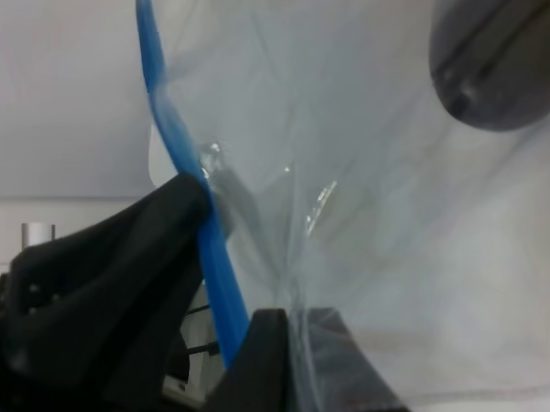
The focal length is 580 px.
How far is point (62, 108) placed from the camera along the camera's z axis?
876mm

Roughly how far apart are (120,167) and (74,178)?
0.075m

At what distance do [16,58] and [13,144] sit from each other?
135 mm

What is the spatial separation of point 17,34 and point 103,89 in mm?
134

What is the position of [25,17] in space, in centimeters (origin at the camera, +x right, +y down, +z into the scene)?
(-34.3, -25.9, 80.1)

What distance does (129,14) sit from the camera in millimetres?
833

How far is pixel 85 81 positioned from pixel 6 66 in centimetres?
10.8

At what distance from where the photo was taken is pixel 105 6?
821mm

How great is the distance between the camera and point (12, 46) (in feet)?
2.680

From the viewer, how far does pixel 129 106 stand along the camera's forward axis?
901mm

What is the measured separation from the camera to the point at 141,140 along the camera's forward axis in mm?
932

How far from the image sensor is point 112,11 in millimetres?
827

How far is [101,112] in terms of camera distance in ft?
2.930

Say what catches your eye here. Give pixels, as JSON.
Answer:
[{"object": "bag", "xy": [372, 209]}]

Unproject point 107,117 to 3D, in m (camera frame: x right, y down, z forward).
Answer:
(-0.259, -0.137, 0.899)
